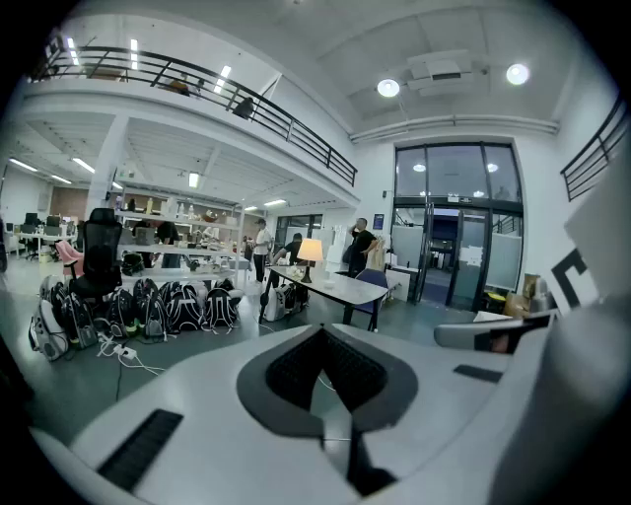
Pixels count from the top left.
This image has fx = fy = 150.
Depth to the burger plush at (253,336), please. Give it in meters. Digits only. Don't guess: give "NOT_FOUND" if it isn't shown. NOT_FOUND
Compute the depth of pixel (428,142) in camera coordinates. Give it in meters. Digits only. 3.13
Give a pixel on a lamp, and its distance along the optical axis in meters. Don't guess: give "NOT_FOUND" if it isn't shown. (309,252), 1.14 m
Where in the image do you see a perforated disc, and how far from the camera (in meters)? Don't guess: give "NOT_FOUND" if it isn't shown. NOT_FOUND
